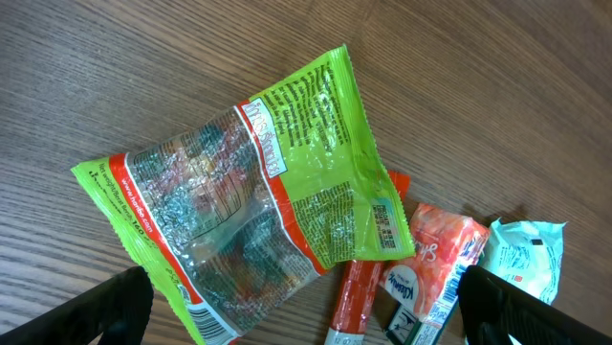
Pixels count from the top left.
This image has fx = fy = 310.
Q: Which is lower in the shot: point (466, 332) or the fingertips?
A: In the shot, point (466, 332) appears lower than the fingertips.
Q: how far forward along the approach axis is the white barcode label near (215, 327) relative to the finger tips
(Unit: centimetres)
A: Around 5.6 centimetres to go.
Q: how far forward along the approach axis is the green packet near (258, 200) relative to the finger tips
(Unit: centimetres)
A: Around 8.9 centimetres to go.
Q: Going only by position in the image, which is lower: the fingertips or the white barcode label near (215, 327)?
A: In the image, the white barcode label near (215, 327) appears lower than the fingertips.
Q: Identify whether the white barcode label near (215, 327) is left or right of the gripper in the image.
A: My answer: left.
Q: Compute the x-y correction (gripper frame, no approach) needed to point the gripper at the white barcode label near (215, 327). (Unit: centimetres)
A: The gripper should go 5.4 centimetres left and 9.3 centimetres down.
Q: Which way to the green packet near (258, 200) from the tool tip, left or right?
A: Hmm, left.
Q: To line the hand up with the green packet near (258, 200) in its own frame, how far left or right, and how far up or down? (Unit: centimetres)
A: In the gripper's own frame, pointing the fingers straight at the green packet near (258, 200) calls for a shift of 2.8 centimetres left and 2.4 centimetres down.
